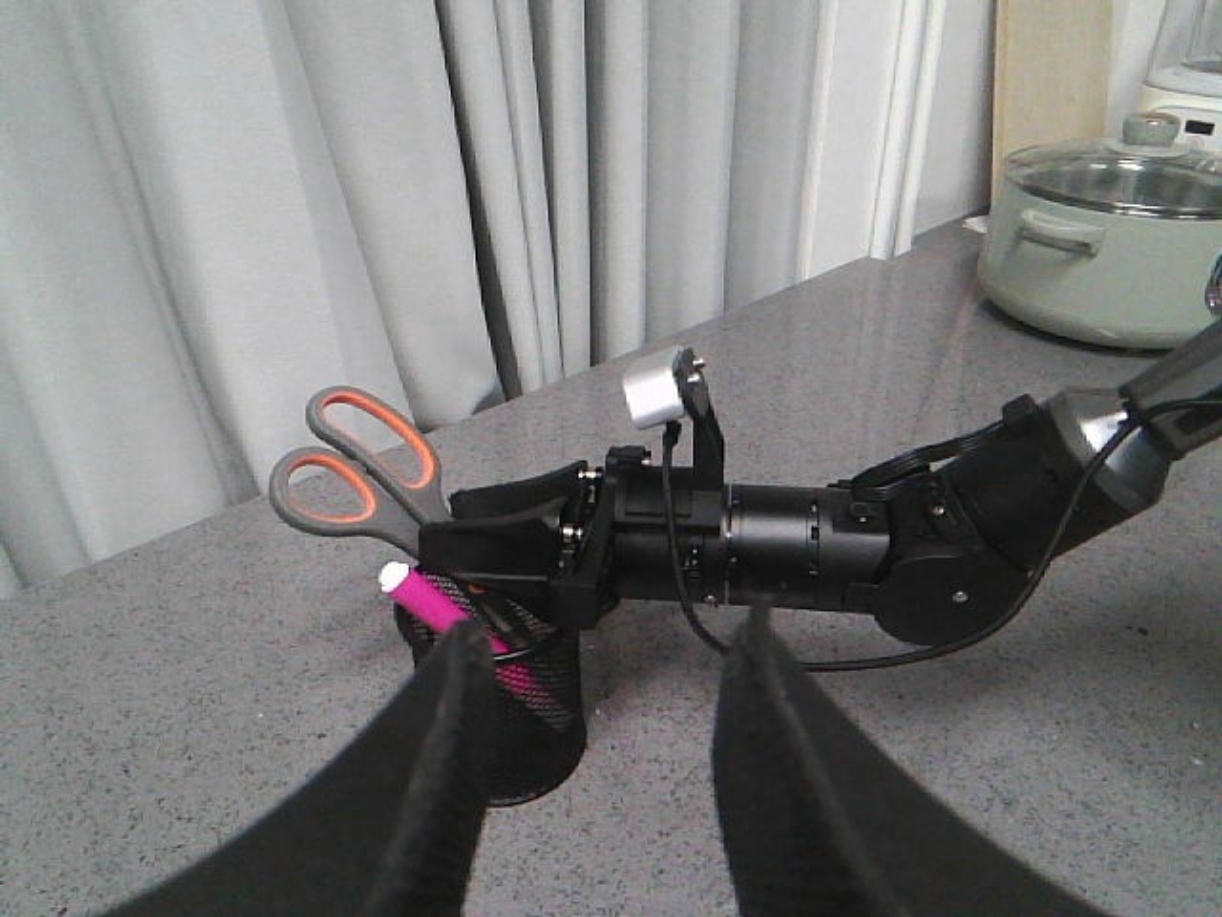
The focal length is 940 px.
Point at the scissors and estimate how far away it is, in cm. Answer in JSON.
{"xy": [396, 505], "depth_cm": 43.3}
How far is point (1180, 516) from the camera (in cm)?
65.0
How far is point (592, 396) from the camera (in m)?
0.810
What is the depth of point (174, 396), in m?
0.613
